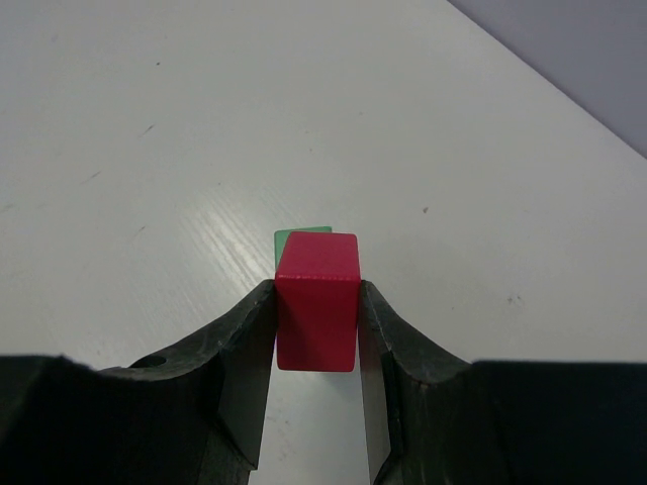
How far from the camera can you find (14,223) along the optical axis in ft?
0.97

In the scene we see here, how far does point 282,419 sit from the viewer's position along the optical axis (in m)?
0.24

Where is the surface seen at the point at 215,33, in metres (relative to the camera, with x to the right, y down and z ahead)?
(-0.102, -0.180, 0.343)

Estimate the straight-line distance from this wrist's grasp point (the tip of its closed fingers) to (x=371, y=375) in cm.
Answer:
5.9

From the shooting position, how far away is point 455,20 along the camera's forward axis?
1.093ft

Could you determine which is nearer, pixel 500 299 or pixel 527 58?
pixel 500 299

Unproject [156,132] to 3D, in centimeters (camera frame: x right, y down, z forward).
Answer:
(-14.1, -8.5, 31.5)

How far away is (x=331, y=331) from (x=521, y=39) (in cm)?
30.3

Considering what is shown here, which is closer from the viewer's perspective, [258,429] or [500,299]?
[258,429]

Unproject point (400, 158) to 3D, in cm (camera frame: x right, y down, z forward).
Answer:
(5.1, -6.1, 29.5)

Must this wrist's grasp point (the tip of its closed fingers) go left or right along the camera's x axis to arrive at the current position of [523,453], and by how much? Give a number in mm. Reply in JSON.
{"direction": "right", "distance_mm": 20}

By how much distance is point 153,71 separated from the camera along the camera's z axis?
33.4 centimetres

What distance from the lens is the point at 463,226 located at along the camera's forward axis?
0.28 m

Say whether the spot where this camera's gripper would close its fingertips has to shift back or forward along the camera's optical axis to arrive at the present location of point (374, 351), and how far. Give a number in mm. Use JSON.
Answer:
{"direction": "back", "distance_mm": 62}

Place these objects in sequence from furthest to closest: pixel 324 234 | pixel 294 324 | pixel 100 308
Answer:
pixel 100 308, pixel 324 234, pixel 294 324

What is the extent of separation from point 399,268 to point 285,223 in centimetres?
8.6

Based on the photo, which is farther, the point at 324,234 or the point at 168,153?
the point at 168,153

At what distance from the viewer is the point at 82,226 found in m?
0.29

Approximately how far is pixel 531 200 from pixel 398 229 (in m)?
0.10

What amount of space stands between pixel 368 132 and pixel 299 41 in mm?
107

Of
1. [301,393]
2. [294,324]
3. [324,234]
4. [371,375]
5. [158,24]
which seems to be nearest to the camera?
[371,375]

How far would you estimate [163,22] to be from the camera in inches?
13.81

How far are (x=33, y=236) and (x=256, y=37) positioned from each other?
238 mm

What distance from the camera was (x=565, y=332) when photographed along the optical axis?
25.0cm

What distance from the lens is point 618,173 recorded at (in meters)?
0.28

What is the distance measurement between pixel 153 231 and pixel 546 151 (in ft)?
0.97

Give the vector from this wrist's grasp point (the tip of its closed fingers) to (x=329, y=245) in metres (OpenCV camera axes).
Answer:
(0.004, -0.017, 0.012)
